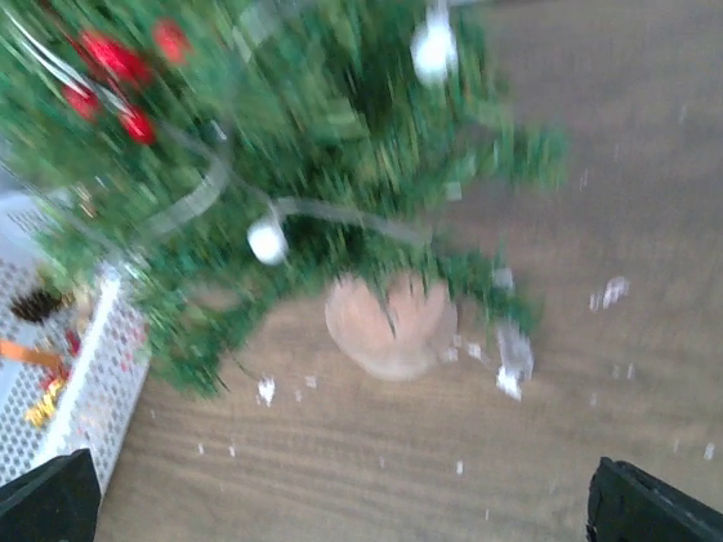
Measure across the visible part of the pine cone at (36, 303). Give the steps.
Actual size ≈ 3.5 cm
Opposite edges: (32, 291), (43, 319)
Size in pixels = sqrt((43 - 32)^2 + (319 - 291)^2) = 30 px
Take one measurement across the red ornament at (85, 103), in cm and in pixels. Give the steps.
Actual size ≈ 1.1 cm
Opposite edges: (71, 87), (95, 113)
Size in pixels = sqrt((95 - 71)^2 + (113 - 87)^2) = 35 px
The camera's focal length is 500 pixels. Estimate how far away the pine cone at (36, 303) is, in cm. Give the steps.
Depth = focal length * actual size / size in pixels = 500 * 3.5 / 30 = 58.3 cm
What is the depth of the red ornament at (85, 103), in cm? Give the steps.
Depth = focal length * actual size / size in pixels = 500 * 1.1 / 35 = 15.7 cm
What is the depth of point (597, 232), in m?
0.394
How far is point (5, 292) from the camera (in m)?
0.558
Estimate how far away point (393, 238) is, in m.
0.242
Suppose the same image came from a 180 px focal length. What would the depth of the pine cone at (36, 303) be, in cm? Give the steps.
Depth = focal length * actual size / size in pixels = 180 * 3.5 / 30 = 21.0 cm
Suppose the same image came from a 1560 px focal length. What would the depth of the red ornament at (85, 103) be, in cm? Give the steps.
Depth = focal length * actual size / size in pixels = 1560 * 1.1 / 35 = 49.0 cm
